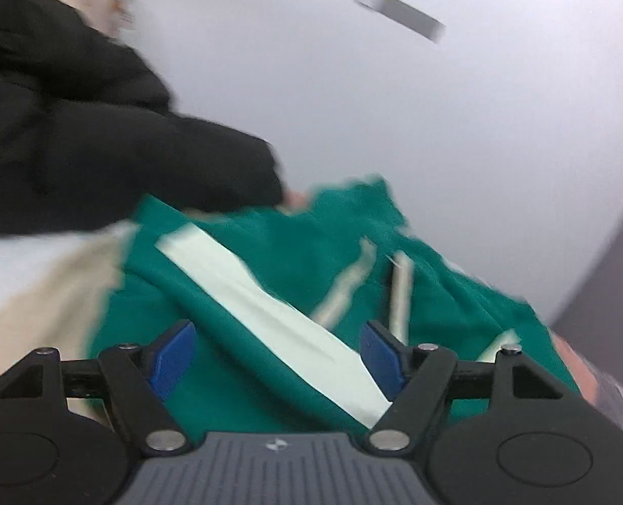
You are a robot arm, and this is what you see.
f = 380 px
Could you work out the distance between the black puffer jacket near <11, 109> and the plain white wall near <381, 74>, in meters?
Around 1.355 meters.
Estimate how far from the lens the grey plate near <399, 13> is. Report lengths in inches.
Around 49.2 inches.
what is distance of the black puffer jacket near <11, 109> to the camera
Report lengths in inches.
Around 10.3 inches.
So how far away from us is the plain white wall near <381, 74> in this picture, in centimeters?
Around 136.7 centimeters.
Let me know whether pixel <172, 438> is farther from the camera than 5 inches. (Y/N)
N.
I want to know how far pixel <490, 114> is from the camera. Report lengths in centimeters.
Around 137.1 centimeters.
